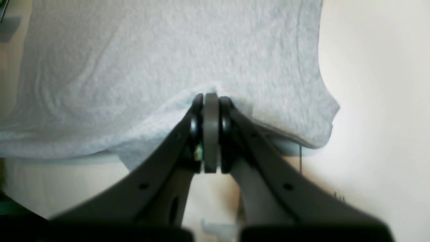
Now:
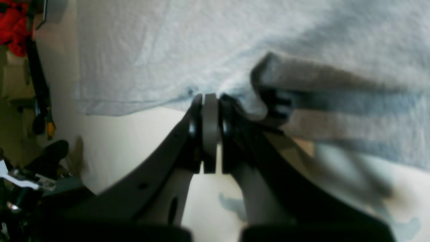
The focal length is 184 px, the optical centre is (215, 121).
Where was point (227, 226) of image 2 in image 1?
hidden
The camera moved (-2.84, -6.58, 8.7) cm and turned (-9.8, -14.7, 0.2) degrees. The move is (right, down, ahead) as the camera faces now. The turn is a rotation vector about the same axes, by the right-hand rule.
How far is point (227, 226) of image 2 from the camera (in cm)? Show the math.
Same point in image 1: hidden, so can't triangulate
Estimated depth ~ 20.9 cm
